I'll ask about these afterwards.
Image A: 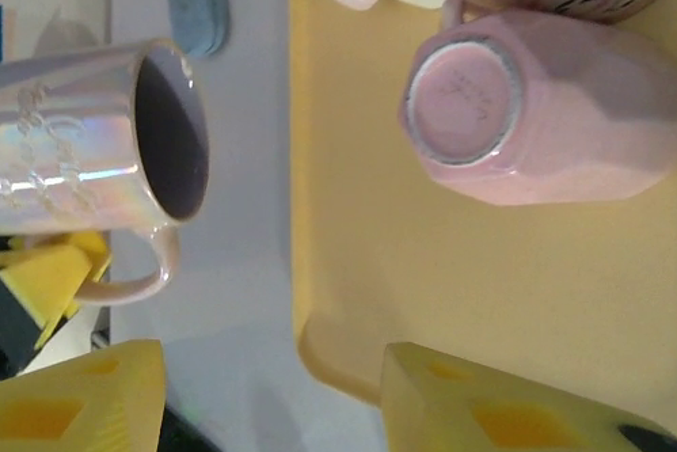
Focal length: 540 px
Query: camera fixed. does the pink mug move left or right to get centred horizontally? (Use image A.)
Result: left
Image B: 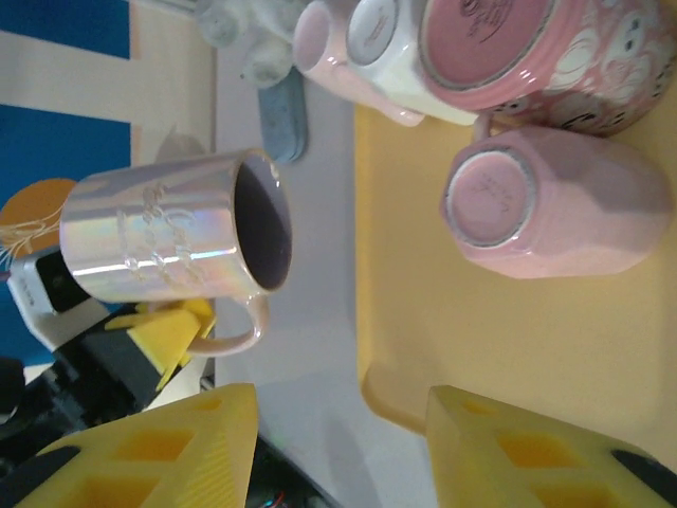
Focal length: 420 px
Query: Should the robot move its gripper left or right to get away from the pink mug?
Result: left
